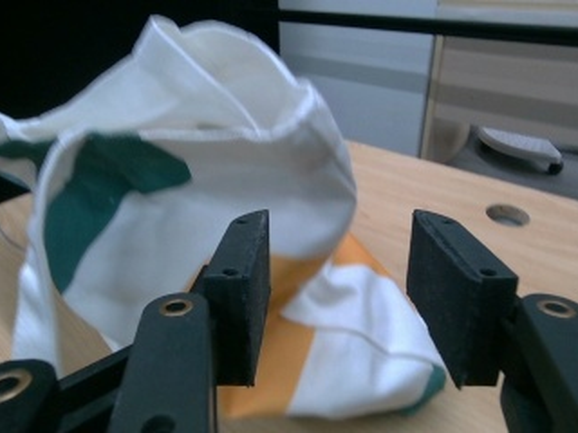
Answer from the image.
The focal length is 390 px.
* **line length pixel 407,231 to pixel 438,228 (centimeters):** 36.4
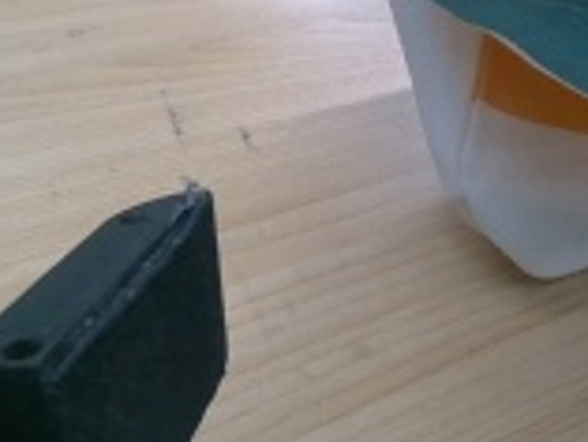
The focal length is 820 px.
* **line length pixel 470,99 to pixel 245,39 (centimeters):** 15.9
